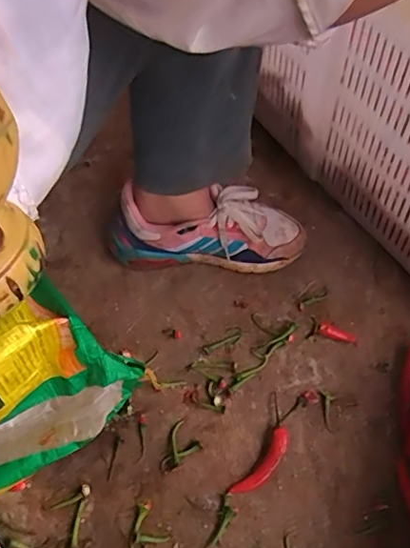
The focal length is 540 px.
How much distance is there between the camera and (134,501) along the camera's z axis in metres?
0.53

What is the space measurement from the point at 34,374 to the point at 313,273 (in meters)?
0.35

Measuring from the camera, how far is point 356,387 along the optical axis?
596 millimetres

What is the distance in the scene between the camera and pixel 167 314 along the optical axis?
2.126 feet

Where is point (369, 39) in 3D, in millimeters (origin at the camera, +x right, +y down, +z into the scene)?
(165, -232, 538)

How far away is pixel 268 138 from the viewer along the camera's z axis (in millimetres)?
787

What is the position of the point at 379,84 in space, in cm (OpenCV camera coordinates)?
(18.0, -19.4, 55.4)

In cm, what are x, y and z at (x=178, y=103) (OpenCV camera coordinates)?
(-2.3, -15.3, 49.8)

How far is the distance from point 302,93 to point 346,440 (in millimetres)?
422

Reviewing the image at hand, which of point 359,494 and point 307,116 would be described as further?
point 307,116

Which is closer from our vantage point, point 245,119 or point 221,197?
point 245,119

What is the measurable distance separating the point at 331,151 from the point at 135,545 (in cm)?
50.6

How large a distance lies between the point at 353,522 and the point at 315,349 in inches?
7.66

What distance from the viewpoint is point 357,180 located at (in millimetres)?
662

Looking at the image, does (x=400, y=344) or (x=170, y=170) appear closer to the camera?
(x=170, y=170)

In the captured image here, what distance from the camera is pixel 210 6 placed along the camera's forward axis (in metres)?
0.32

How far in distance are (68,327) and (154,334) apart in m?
0.15

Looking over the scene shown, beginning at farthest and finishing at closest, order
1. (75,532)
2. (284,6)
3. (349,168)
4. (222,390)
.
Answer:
(349,168)
(222,390)
(75,532)
(284,6)

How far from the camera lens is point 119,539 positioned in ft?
1.67

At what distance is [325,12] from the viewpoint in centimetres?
33.3

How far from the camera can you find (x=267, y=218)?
664 mm

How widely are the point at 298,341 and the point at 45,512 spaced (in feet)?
1.06

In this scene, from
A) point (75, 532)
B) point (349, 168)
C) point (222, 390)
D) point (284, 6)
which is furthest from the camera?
point (349, 168)
